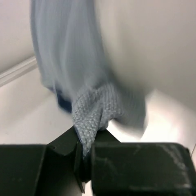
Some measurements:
please estimate depth for point x=0, y=172
I need it in inches.
=> 1.2 in.
I need to know if point x=17, y=86 is closer than 30 in to the camera.
=> Yes.
hey which is further back, point x=142, y=156 or point x=0, y=123
=> Point x=0, y=123.
